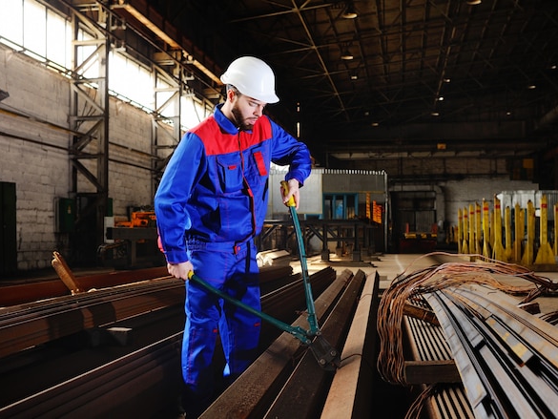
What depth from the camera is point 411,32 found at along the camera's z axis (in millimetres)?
14490

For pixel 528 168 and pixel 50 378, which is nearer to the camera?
pixel 50 378

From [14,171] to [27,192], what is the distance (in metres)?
0.52

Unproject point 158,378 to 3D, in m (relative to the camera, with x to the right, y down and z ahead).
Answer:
(-0.59, 0.82, 2.21)

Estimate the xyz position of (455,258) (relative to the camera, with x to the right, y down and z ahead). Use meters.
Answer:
(5.08, 1.40, 13.10)

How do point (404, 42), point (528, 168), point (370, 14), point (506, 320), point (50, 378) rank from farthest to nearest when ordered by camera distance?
point (528, 168)
point (404, 42)
point (370, 14)
point (50, 378)
point (506, 320)

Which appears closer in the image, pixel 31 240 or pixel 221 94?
pixel 31 240

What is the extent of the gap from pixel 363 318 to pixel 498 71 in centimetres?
1929

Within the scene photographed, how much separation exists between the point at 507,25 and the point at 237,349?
1607cm

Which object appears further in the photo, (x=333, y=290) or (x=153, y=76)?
(x=153, y=76)

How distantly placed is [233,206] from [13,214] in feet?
25.5

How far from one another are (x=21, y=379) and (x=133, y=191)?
10.4 metres

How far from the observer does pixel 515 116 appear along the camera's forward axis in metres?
23.2

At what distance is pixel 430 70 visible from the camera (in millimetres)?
18129

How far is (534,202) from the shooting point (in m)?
11.0

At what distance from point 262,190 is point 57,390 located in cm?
126

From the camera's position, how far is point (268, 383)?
1798mm

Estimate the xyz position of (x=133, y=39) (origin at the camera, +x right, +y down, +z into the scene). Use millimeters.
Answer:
(-3764, -4379, 11699)

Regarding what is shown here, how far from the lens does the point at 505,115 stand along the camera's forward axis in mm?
23209

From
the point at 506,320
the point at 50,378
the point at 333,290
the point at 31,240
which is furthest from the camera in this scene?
the point at 31,240

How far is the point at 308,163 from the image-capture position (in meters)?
2.58

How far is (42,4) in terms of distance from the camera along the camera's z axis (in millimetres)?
8923

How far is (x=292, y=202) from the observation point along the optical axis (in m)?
2.37
